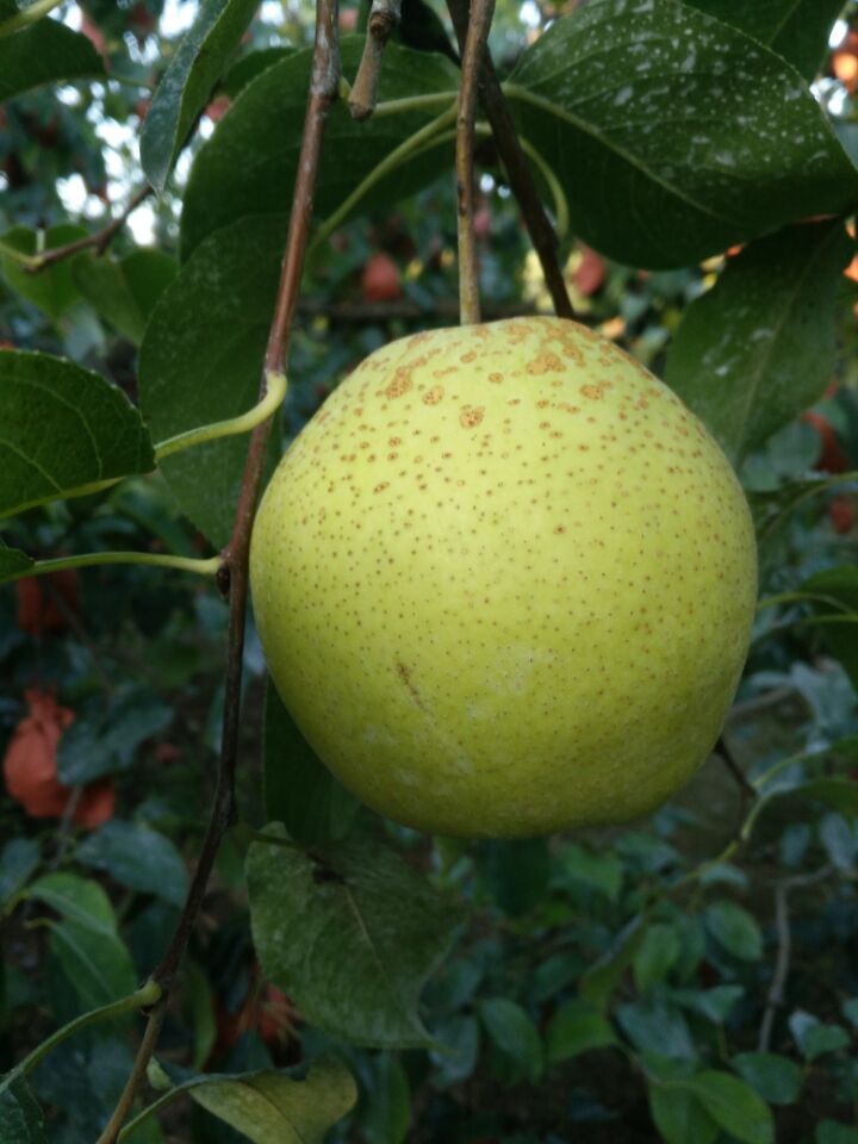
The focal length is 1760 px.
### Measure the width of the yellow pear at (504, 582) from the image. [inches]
The yellow pear at (504, 582) is roughly 3.3 inches across.

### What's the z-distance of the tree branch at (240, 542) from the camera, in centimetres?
The distance from the camera to the tree branch at (240, 542) is 30.4 centimetres.

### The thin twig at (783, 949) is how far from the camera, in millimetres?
The distance from the camera to the thin twig at (783, 949) is 667 millimetres.

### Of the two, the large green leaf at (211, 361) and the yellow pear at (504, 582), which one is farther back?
Of the two, the large green leaf at (211, 361) and the yellow pear at (504, 582), the farther is the large green leaf.

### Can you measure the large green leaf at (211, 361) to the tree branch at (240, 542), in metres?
The real-world distance between the large green leaf at (211, 361) and the tree branch at (240, 542) is approximately 0.071 metres.

